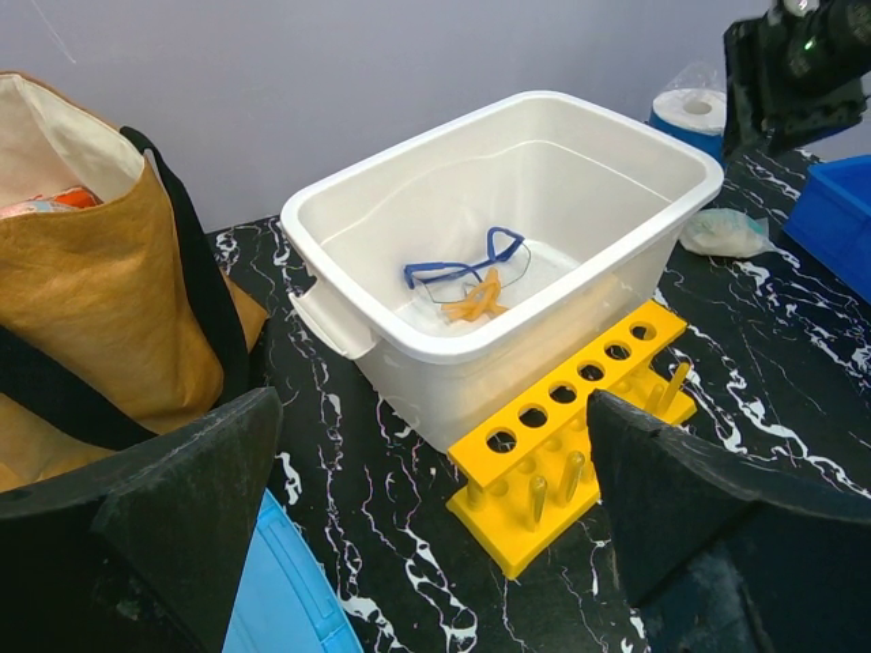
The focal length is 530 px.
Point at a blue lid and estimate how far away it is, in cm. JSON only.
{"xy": [286, 611], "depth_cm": 38.4}
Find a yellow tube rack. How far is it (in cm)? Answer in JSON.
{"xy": [534, 445], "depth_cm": 37.4}
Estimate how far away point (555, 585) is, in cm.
39.5
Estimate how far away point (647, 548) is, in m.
0.11
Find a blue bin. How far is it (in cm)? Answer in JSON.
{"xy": [830, 221], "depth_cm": 57.9}
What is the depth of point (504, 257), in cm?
62.1
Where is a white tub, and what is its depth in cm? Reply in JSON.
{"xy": [549, 166], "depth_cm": 58.3}
